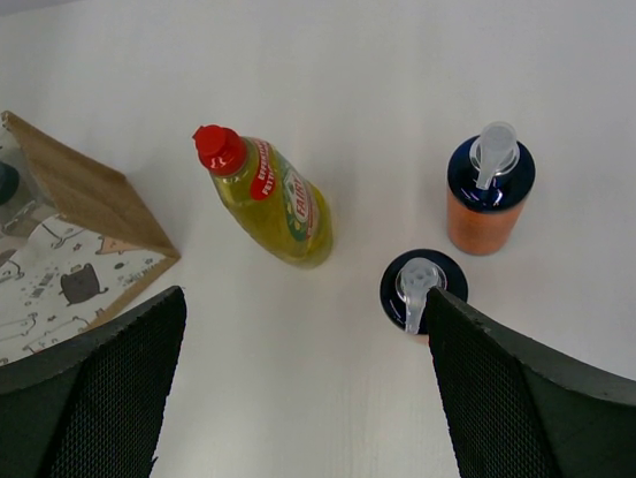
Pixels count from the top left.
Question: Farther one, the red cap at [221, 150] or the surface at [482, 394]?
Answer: red cap at [221, 150]

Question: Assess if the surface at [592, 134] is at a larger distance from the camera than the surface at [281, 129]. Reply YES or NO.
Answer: NO

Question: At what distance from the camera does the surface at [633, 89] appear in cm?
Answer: 41.3

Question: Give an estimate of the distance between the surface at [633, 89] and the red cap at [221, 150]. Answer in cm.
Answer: 38.7

